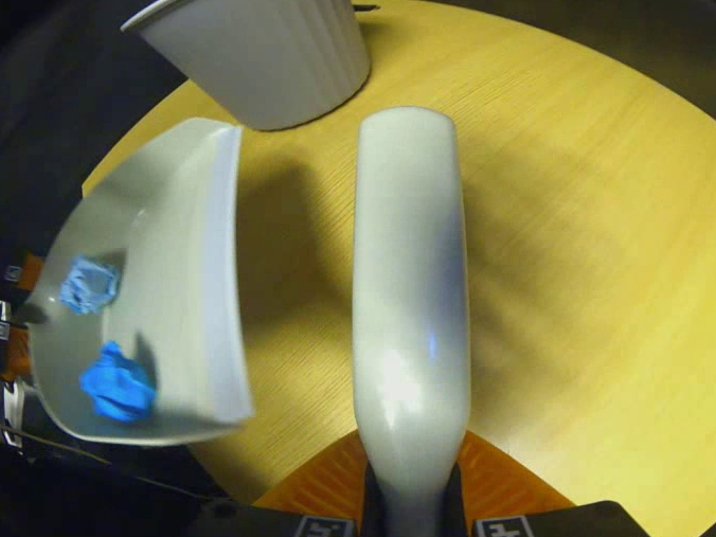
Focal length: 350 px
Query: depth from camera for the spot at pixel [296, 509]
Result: 7.1 cm.
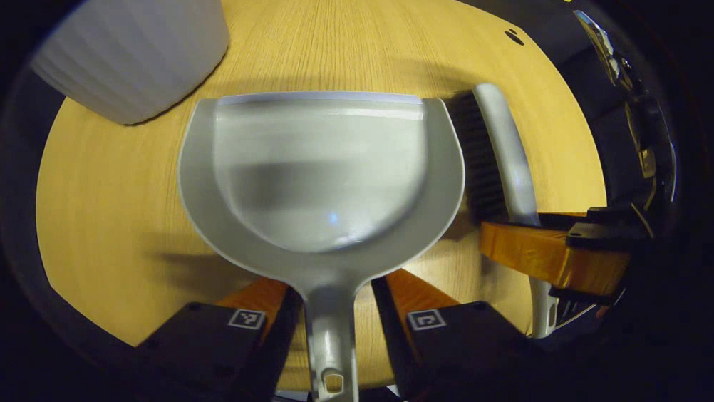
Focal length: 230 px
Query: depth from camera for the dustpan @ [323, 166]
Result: 14.3 cm.
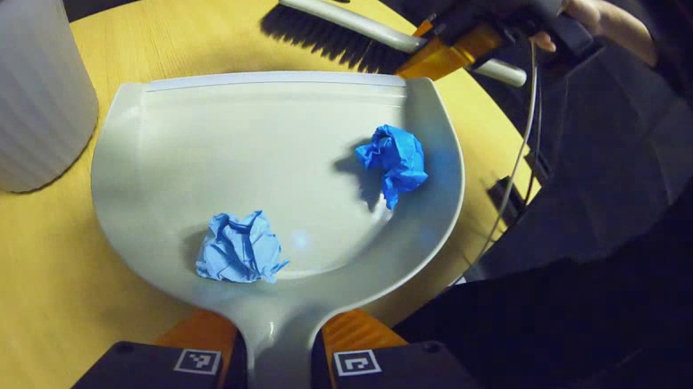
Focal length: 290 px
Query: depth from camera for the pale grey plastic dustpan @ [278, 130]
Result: 15.6 cm.
